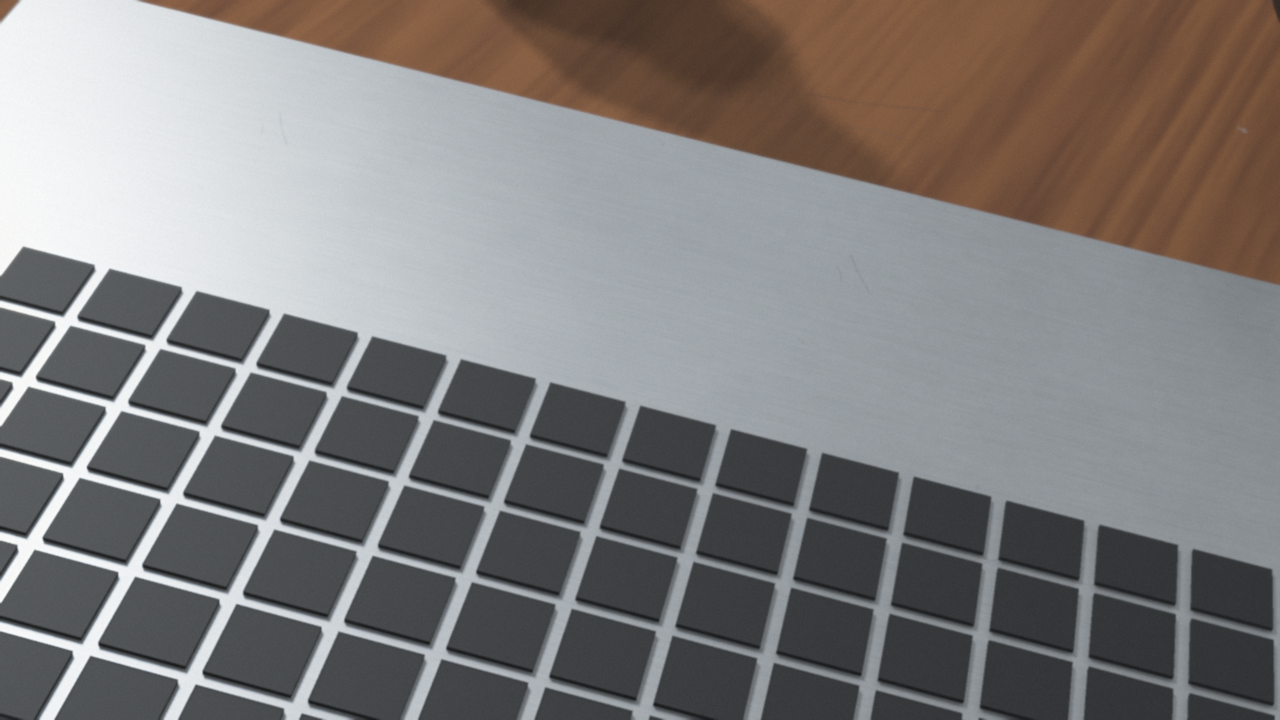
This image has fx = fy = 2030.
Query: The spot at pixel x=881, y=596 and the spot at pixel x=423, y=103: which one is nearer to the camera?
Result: The spot at pixel x=881, y=596.
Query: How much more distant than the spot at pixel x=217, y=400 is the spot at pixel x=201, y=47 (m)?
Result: Approximately 0.088 m.
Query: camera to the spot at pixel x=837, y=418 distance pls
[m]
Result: Approximately 0.420 m.
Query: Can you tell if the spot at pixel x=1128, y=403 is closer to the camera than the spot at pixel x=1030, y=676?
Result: No.
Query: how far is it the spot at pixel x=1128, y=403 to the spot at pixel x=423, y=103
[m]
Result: Approximately 0.177 m.
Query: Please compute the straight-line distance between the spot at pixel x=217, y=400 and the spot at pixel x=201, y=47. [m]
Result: Approximately 0.122 m.
